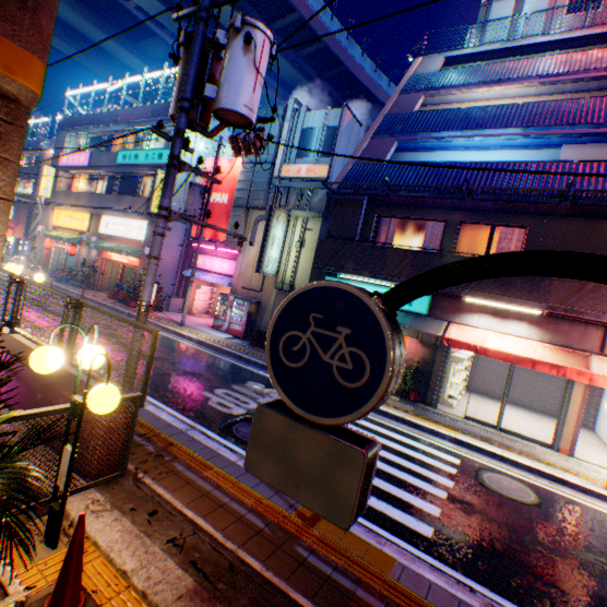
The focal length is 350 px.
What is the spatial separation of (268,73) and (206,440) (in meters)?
39.9

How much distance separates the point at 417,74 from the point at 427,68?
0.69 meters

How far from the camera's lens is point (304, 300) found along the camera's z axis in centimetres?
142

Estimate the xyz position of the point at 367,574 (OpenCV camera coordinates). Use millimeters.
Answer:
(789, 3371, 4445)

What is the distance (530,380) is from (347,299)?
18.6 metres

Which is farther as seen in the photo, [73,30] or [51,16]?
[73,30]

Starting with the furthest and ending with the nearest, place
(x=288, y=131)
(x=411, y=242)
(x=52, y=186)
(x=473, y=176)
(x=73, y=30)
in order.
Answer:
1. (x=73, y=30)
2. (x=52, y=186)
3. (x=288, y=131)
4. (x=411, y=242)
5. (x=473, y=176)

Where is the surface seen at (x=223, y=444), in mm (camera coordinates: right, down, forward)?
(-1669, 2919, 7262)

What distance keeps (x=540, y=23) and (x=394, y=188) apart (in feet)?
43.3

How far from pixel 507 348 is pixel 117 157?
25.7 m

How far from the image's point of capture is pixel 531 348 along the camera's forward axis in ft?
35.9

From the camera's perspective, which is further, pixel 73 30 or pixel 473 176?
pixel 73 30

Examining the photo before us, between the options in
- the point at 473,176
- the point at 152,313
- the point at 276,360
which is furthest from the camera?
the point at 152,313

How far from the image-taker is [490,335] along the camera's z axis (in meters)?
11.6

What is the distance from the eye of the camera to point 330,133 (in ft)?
57.6

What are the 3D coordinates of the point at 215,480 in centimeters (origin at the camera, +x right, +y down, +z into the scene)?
(-142, 284, 564)

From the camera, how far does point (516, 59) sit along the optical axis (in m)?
17.4

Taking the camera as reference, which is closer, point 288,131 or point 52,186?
point 288,131

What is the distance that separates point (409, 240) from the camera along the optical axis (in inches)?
552

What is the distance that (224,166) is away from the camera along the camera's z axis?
20.7 meters

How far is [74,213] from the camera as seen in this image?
2640 centimetres

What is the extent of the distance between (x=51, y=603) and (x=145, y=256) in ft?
68.1

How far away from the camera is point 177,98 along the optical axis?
671 cm
